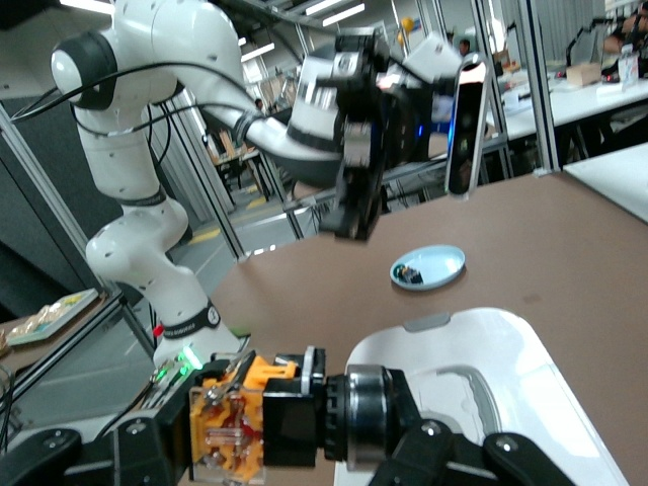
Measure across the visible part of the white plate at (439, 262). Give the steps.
True size ≈ 18.1 cm
Edges: (390, 276), (464, 260)
Size in pixels = sqrt((464 - 390)^2 + (276 - 260)^2) = 76 px
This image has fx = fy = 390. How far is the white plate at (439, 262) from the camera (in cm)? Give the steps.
Distance from the camera = focal length * true size / size in pixels = 390 * 18.1 / 76 = 92.9 cm
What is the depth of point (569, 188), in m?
1.109
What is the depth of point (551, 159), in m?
1.317
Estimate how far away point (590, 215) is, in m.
0.946
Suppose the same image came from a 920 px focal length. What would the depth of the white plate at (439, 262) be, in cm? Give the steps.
Distance from the camera = focal length * true size / size in pixels = 920 * 18.1 / 76 = 219.1 cm
